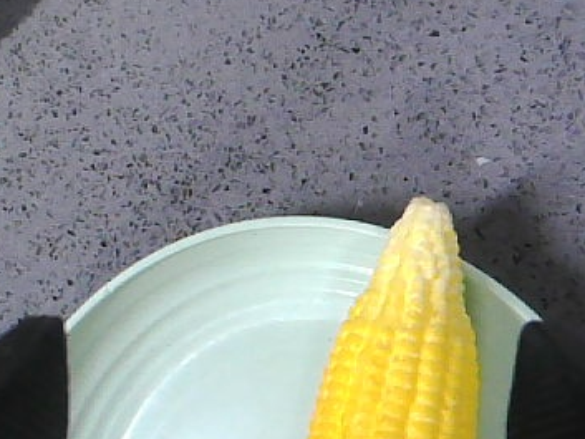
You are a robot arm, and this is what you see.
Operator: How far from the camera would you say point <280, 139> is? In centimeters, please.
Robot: approx. 27.9 centimeters
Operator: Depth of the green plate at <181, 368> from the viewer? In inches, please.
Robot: approx. 10.5 inches
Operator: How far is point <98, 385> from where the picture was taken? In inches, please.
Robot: approx. 10.5 inches
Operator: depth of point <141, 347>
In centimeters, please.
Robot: approx. 26.5 centimeters
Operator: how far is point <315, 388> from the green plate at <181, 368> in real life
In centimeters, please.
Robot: approx. 4.4 centimeters
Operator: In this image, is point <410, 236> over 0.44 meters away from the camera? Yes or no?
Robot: no
